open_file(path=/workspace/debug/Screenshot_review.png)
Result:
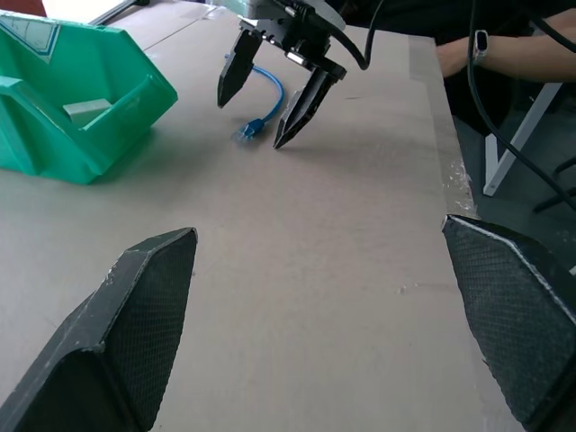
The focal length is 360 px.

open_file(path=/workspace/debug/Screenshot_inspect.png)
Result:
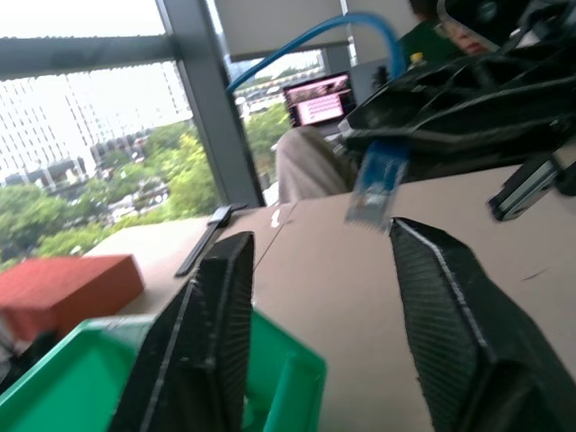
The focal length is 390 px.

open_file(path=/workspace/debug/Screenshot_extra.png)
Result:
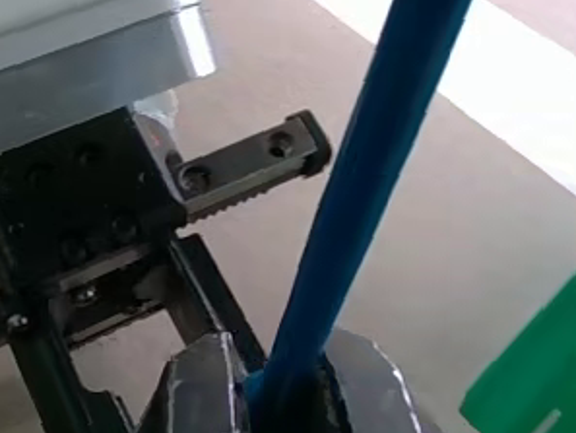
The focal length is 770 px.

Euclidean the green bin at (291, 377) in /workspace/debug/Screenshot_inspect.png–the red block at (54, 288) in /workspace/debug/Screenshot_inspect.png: 40 centimetres
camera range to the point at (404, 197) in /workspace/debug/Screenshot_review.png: 27 centimetres
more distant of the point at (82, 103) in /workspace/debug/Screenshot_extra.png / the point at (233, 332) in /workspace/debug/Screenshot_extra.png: The point at (233, 332) in /workspace/debug/Screenshot_extra.png
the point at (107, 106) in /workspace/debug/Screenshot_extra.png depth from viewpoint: 13 centimetres
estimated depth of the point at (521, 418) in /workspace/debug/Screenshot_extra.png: 17 centimetres
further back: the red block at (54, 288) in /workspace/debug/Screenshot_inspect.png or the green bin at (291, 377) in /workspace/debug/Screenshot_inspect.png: The red block
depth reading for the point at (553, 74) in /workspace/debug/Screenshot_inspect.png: 10 centimetres
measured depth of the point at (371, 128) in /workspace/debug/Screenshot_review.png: 35 centimetres
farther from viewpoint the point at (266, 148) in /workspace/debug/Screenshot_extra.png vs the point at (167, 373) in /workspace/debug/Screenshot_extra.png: The point at (266, 148) in /workspace/debug/Screenshot_extra.png
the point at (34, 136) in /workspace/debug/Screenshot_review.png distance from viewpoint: 21 centimetres
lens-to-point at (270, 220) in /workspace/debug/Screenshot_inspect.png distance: 67 centimetres
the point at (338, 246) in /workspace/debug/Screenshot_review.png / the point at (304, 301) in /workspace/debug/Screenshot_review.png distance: 5 centimetres
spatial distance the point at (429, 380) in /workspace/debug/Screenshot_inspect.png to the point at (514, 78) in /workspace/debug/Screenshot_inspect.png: 8 centimetres
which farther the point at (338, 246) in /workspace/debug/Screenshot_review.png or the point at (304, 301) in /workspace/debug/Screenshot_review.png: The point at (338, 246) in /workspace/debug/Screenshot_review.png
